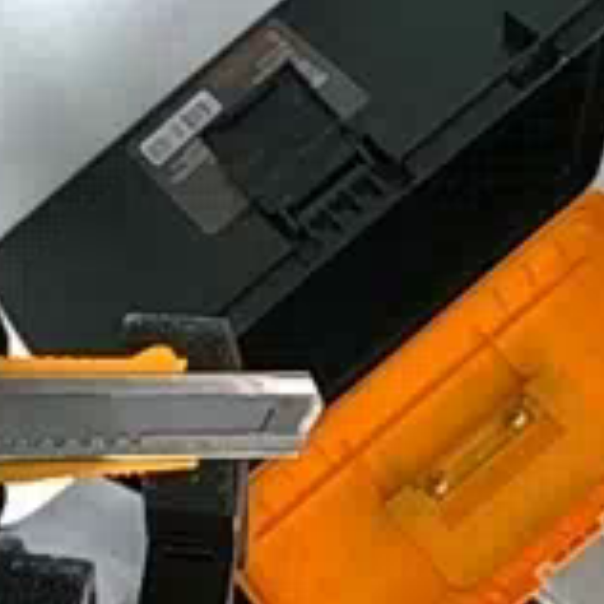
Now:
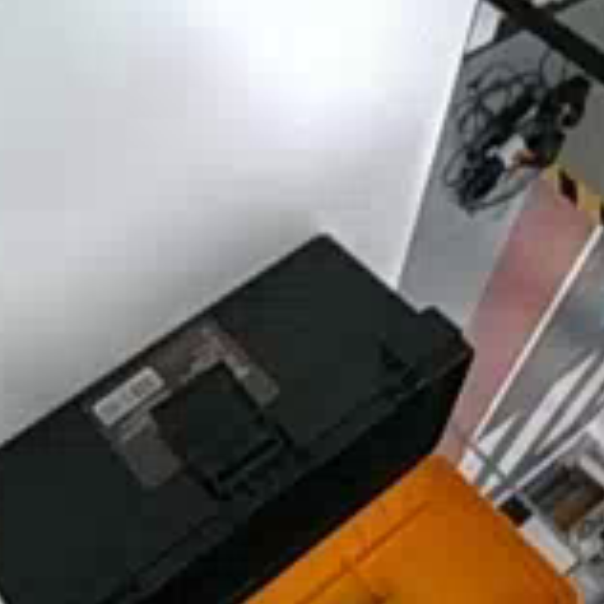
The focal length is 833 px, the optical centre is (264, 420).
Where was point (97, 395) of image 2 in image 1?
[142, 134]
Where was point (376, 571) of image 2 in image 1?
[520, 343]
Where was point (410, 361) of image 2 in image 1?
[545, 27]
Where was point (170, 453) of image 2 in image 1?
[231, 188]
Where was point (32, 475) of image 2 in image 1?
[74, 235]
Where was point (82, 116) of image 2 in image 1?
out of view
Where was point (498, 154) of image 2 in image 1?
out of view
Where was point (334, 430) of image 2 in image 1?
[441, 136]
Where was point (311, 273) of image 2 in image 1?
out of view
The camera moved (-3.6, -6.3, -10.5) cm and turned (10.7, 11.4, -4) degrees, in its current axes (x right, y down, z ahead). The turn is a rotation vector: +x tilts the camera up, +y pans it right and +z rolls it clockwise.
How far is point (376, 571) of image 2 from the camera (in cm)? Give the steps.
Match in image 1: (520, 343)
Lens distortion: small
With the camera's turn undone = (520, 343) rotated by (-10.7, -11.4, 4) degrees = (346, 511)
Disparity in y = 511 - 571 = -60 px
Pixels from centre = 511 - 420 = 91 px
Depth = (focal length * move down - pixels from centre * move ahead) / disparity = (833 * (-6.3) - 91 * (-10.5)) / (-60) = (-5247.9 - (-955.5)) / (-60) = -4292.4 / (-60) = 71.5 cm
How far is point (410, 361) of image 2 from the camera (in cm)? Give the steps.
Match in image 1: (545, 27)
Lens distortion: small
With the camera's turn undone = (545, 27) rotated by (-10.7, -11.4, 4) degrees = (376, 229)
Disparity in y = 229 - 361 = -132 px
Pixels from centre = 229 - 420 = -191 px
Depth = (focal length * move down - pixels from centre * move ahead) / disparity = (833 * (-6.3) - (-191) * (-10.5)) / (-132) = (-5247.9 - 2005.5) / (-132) = -7253.4 / (-132) = 54.9 cm
